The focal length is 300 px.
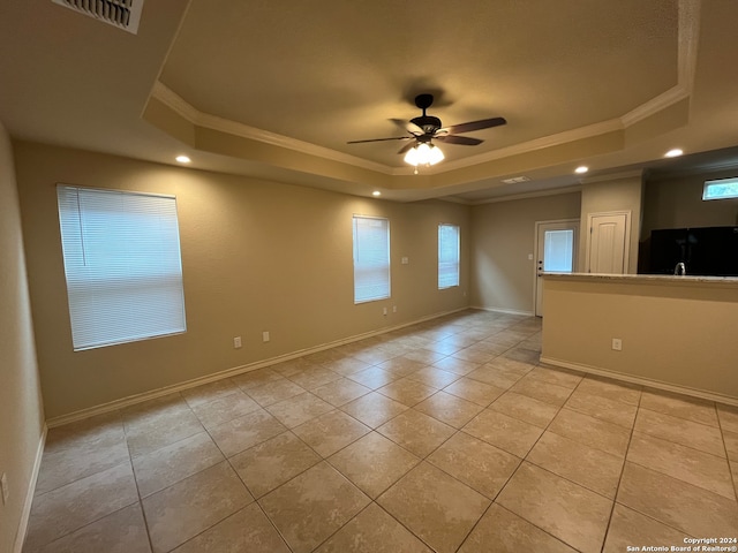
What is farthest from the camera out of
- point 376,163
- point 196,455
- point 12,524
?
point 376,163

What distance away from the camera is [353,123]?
287 centimetres

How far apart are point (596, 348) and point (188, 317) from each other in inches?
178

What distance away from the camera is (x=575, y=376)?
3328 millimetres

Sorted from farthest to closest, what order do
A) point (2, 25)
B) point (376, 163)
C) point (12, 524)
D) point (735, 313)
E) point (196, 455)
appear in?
point (376, 163)
point (735, 313)
point (196, 455)
point (12, 524)
point (2, 25)

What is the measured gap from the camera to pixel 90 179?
8.58ft

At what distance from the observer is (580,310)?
3.45 m

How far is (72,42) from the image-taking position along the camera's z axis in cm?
126

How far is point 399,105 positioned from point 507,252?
4988 millimetres

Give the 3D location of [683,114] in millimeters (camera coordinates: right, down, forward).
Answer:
(2505, -1292, 2369)

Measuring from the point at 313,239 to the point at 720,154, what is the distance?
5327mm

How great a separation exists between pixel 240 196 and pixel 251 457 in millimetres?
2721

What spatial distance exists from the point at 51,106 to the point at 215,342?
7.86ft

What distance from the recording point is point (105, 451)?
2209 mm

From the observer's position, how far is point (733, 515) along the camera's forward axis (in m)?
1.56

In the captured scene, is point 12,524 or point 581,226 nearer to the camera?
point 12,524

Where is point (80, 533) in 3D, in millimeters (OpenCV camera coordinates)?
(-1512, 1349, 1556)

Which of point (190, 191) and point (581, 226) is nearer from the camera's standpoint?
point (190, 191)

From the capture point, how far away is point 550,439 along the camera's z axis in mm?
2223

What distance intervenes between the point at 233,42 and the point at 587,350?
4.32 meters

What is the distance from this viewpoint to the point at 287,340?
401 cm

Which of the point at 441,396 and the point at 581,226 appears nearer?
the point at 441,396

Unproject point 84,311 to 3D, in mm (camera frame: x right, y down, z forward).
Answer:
(-2535, 314, 2650)
